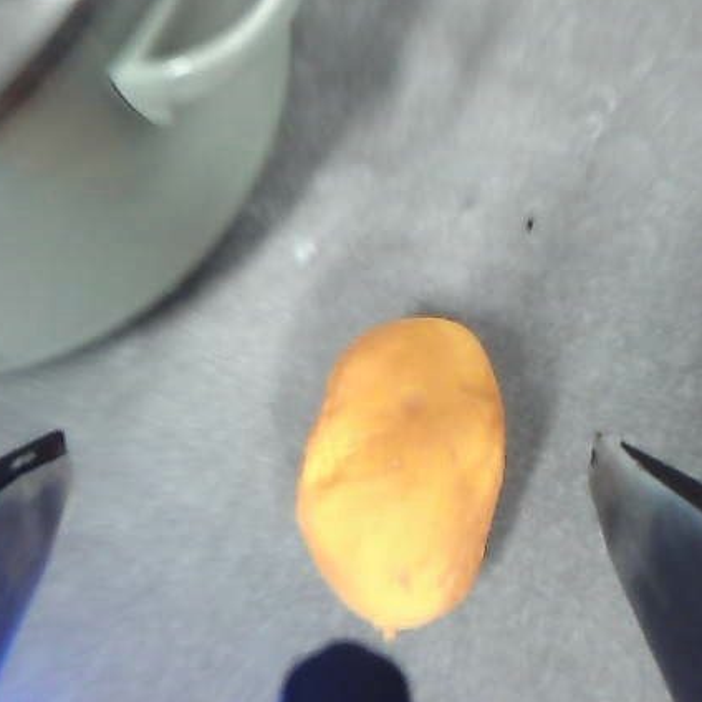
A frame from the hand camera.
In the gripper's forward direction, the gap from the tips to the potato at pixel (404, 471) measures 60 mm.
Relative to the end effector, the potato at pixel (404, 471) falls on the right.
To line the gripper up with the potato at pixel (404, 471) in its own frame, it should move 20 mm right and 44 mm down.
